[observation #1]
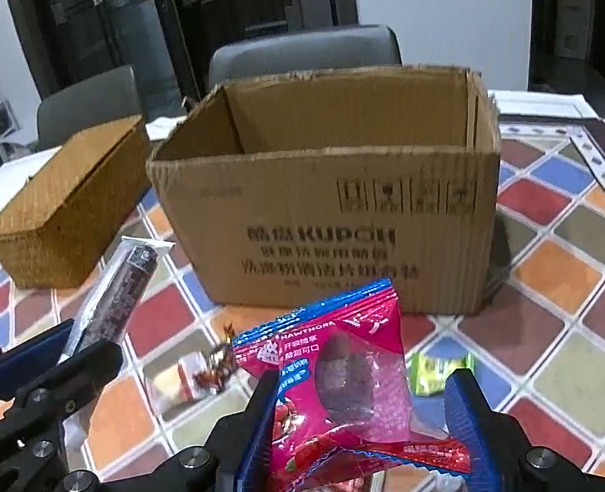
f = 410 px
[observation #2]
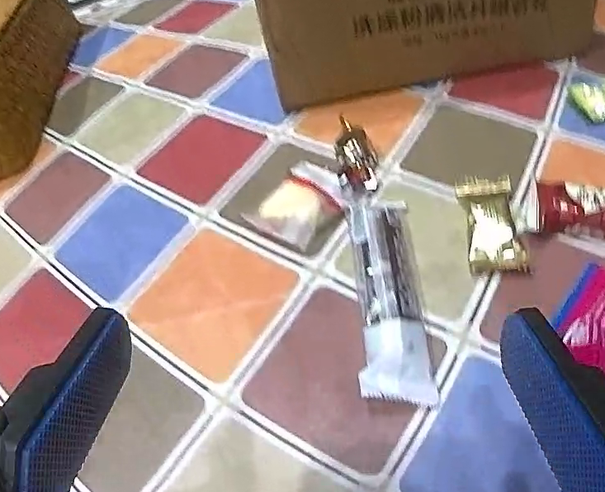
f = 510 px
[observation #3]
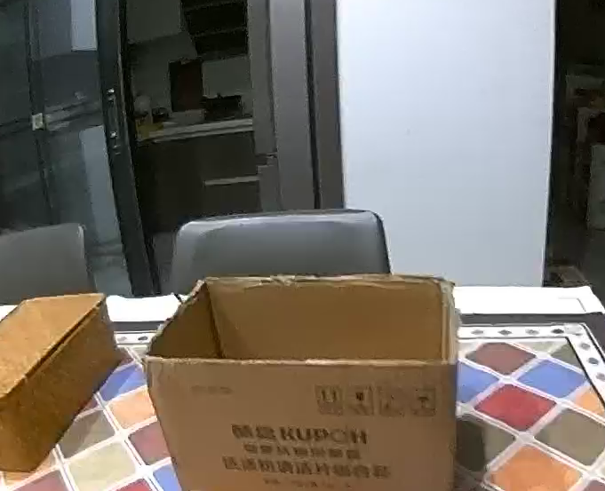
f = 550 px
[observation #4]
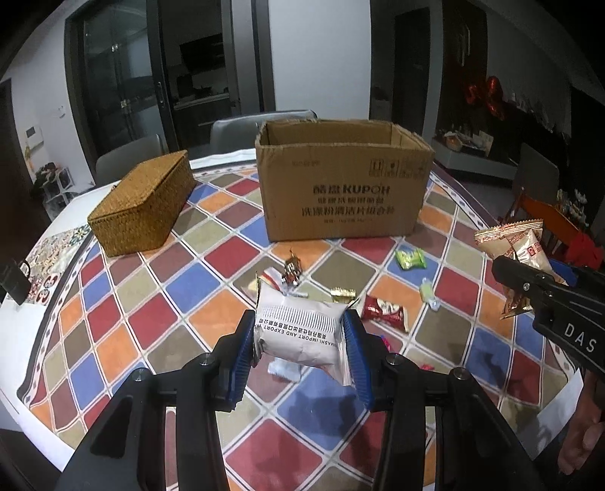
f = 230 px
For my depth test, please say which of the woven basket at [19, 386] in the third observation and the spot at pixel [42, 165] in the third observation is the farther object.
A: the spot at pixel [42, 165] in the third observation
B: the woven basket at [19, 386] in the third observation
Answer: A: the spot at pixel [42, 165] in the third observation
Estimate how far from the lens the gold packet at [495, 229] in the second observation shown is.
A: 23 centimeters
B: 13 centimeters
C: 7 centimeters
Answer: A: 23 centimeters
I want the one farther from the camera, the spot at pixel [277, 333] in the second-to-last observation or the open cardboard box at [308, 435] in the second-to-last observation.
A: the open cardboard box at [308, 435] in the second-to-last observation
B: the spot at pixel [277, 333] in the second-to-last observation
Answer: B: the spot at pixel [277, 333] in the second-to-last observation
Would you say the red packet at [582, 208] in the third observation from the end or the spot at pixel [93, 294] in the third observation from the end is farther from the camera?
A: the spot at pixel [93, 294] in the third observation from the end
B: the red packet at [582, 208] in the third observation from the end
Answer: A: the spot at pixel [93, 294] in the third observation from the end
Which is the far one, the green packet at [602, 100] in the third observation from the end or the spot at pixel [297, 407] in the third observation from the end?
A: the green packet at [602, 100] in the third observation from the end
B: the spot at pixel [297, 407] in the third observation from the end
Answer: A: the green packet at [602, 100] in the third observation from the end
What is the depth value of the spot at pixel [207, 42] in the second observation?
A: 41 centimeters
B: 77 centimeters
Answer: A: 41 centimeters
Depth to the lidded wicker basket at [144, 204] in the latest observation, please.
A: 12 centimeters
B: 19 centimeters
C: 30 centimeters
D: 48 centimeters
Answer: C: 30 centimeters
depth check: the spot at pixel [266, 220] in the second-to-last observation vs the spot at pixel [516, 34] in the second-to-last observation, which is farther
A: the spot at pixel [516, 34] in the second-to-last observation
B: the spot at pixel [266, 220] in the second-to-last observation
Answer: A: the spot at pixel [516, 34] in the second-to-last observation
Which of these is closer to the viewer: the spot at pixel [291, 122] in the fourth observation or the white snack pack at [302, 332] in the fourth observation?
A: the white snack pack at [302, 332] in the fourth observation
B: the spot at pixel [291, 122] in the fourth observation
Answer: A: the white snack pack at [302, 332] in the fourth observation
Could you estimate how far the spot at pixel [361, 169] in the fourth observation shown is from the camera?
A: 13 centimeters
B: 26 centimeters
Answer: B: 26 centimeters
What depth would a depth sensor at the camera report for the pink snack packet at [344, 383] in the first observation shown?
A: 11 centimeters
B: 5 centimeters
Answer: A: 11 centimeters
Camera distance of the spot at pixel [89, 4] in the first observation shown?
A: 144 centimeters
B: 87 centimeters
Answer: A: 144 centimeters
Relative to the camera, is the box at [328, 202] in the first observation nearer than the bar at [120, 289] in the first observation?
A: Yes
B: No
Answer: B: No
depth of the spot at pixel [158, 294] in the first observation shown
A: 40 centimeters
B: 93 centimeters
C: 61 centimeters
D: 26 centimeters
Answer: A: 40 centimeters
